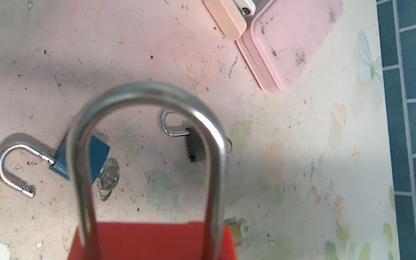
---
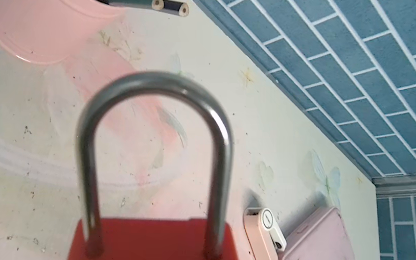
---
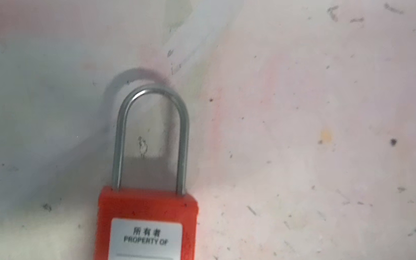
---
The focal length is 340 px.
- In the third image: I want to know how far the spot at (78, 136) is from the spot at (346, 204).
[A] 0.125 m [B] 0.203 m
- [A]
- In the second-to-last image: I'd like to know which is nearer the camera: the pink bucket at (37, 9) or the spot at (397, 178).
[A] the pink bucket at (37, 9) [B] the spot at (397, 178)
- [A]
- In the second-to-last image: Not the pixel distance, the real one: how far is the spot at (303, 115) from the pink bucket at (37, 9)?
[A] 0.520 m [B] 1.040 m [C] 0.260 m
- [A]
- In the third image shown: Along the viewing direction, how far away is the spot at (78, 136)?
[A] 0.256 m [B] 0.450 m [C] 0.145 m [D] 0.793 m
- [C]
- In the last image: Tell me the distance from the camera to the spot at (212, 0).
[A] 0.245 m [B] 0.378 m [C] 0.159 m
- [C]
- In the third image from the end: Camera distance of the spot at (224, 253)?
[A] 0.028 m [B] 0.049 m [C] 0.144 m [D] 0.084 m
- [D]
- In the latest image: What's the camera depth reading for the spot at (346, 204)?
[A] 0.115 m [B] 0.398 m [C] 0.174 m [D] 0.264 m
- [C]
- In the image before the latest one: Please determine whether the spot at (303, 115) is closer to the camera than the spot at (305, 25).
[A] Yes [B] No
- [B]
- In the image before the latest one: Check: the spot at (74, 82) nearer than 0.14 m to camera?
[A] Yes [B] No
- [B]
